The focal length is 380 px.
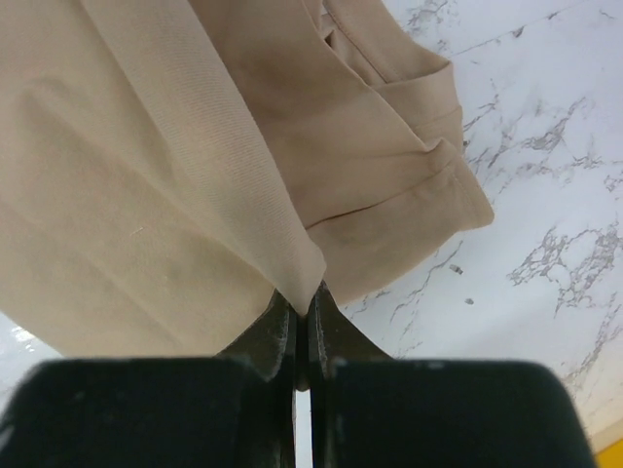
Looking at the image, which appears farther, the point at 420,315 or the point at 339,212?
the point at 420,315

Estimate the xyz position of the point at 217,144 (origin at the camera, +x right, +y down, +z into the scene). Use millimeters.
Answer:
(-26, -25, 106)

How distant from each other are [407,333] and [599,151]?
18.1 centimetres

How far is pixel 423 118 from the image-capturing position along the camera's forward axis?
214 mm

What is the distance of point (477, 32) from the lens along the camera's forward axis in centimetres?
22.3

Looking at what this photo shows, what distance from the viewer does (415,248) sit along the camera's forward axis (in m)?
0.223

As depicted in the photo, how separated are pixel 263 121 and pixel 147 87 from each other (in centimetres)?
9.2

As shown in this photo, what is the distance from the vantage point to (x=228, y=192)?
110 mm

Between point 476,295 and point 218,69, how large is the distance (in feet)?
0.738

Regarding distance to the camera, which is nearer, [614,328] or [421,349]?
[421,349]

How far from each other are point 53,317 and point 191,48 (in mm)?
138

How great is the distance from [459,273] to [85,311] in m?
0.215

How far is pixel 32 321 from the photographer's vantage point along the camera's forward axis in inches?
6.62

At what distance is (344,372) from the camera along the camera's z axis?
0.036m

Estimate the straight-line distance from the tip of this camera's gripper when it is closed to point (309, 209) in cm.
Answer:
6.6

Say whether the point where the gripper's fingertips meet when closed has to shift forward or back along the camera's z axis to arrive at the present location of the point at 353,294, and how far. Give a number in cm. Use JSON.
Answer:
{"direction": "forward", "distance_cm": 7.2}

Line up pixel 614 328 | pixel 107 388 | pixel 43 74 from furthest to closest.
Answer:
pixel 614 328
pixel 43 74
pixel 107 388

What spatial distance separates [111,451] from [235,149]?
87mm

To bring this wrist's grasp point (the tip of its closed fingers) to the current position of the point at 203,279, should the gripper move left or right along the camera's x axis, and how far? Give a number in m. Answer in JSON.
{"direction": "left", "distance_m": 0.045}

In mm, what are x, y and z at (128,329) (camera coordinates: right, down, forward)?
(-83, 43, 174)

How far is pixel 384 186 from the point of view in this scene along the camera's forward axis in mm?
215

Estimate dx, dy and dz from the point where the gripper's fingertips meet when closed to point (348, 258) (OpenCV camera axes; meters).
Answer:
(0.023, -0.007, 0.066)

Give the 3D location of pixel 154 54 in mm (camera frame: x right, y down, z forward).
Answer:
(-41, -47, 99)

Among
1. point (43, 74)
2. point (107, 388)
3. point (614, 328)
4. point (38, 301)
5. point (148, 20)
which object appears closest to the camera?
point (107, 388)

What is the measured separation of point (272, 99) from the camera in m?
0.189

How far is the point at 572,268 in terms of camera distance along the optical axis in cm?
27.1

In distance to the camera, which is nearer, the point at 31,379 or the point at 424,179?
the point at 31,379
